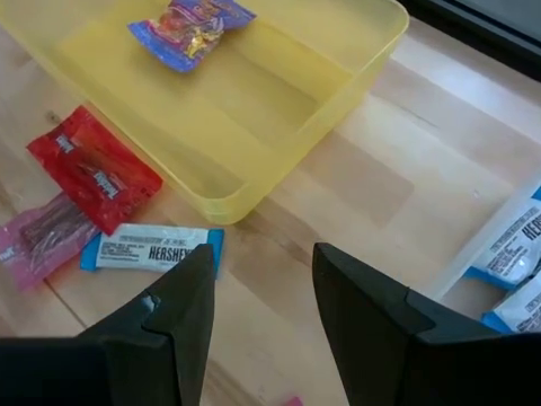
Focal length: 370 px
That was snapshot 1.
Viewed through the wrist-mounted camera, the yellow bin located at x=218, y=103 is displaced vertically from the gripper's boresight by 2.6 cm up.
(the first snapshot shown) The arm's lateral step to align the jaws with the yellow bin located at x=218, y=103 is 2.7 cm left.
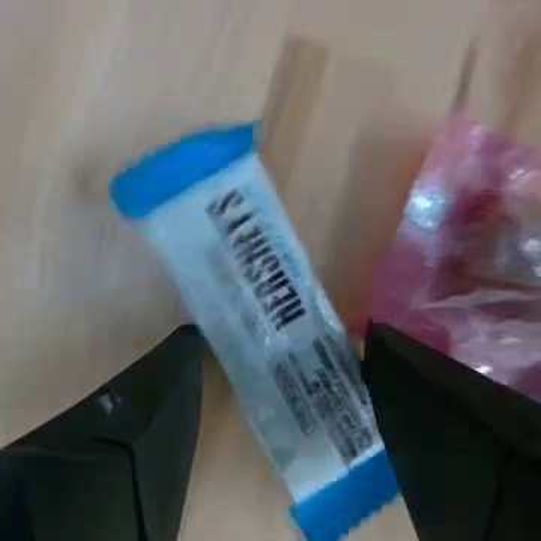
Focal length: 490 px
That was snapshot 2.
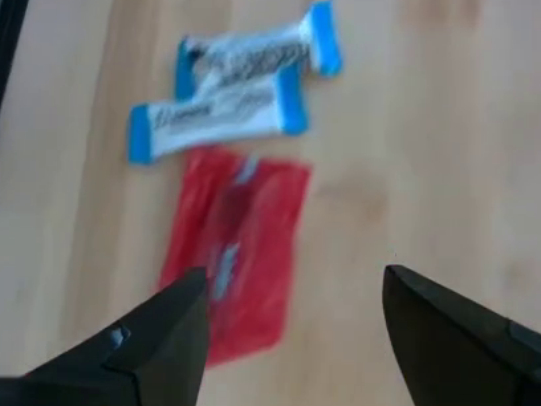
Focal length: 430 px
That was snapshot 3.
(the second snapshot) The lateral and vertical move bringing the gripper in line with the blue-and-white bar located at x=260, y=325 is 0.9 cm left and 1.0 cm up.
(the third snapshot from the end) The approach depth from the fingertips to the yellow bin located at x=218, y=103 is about 20.5 cm.
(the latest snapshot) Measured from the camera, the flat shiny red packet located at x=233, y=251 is 20.3 cm away.
